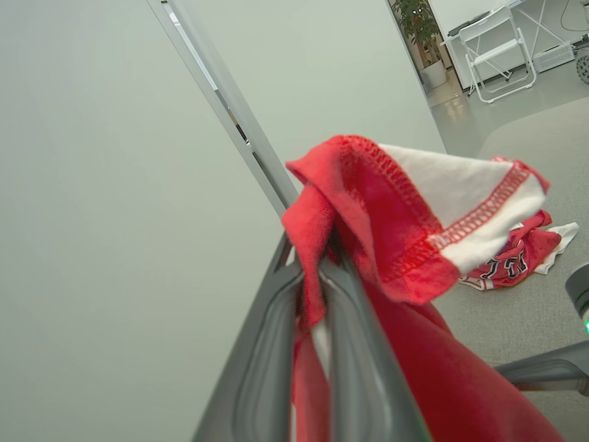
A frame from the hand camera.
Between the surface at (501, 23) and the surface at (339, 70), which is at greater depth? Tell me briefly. The surface at (501, 23) is more distant.
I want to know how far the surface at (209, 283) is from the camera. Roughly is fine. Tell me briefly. Maybe 53cm.
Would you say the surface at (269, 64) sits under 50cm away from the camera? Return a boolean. false
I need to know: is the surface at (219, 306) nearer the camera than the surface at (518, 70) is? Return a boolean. true
